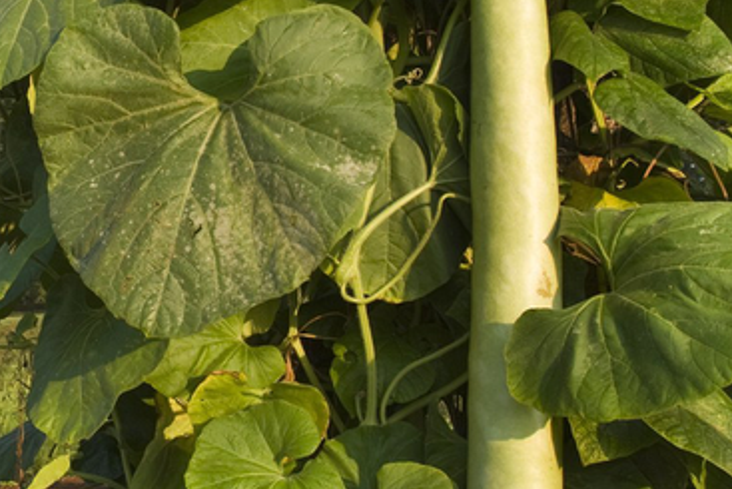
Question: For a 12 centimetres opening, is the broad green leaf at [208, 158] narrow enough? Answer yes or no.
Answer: No.

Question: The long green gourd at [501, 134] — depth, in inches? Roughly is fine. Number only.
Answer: 52

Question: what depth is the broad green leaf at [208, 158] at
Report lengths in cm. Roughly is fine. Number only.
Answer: 131

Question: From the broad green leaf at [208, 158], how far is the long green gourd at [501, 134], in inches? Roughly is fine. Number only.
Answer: 9

